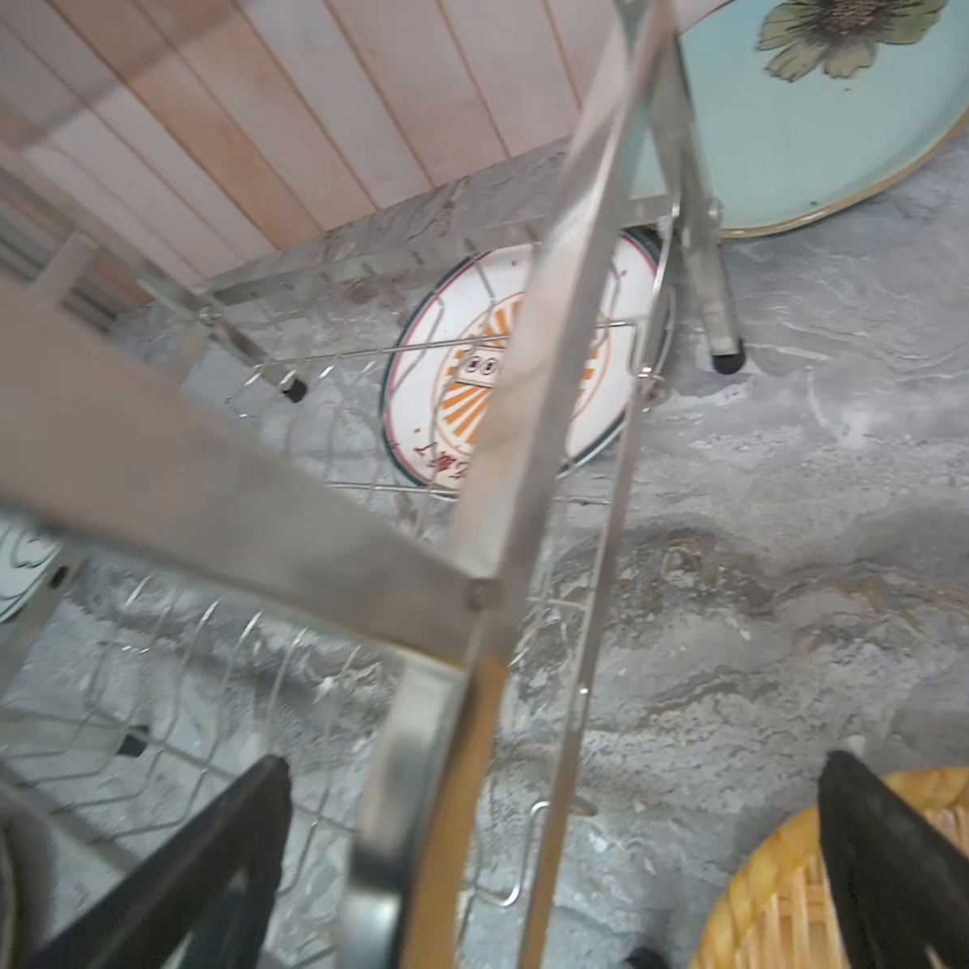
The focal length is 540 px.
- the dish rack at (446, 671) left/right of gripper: left
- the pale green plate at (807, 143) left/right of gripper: right
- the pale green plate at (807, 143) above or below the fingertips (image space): above
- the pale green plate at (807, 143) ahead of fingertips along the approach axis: 0.284 metres
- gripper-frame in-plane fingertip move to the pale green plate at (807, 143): 0.147 metres right; 0.107 metres up
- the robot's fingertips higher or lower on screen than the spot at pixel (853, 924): higher
